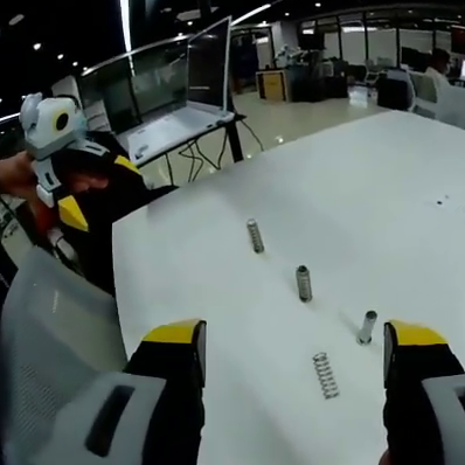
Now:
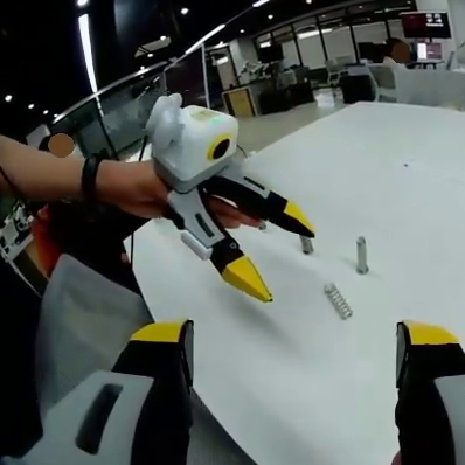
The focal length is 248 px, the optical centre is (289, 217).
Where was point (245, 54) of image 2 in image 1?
[286, 37]
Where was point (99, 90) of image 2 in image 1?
[133, 50]
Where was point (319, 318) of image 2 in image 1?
[299, 389]
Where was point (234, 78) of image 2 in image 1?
[271, 60]
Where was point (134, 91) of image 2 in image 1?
[169, 56]
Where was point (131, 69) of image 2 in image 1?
[168, 34]
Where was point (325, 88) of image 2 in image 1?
[360, 86]
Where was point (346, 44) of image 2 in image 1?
[389, 46]
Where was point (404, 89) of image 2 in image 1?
[443, 105]
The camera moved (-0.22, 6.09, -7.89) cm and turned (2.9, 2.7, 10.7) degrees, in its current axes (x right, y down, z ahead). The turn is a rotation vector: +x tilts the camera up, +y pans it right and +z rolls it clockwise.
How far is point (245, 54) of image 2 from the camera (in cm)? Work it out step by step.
Same point in image 1: (286, 37)
Lens distortion: too large to triangulate
Depth by eye ≈ 515.6 cm
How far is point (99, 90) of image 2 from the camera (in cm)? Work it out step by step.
Same point in image 1: (133, 50)
Lens distortion: too large to triangulate
Depth by eye ≈ 390.0 cm
